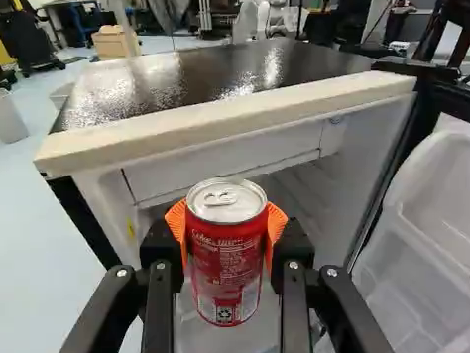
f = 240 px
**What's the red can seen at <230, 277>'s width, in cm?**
4.7cm, roughly.

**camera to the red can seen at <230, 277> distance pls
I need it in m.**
It's roughly 0.162m from the lens.

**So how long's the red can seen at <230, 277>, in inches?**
I make the red can seen at <230, 277> about 4.4in.

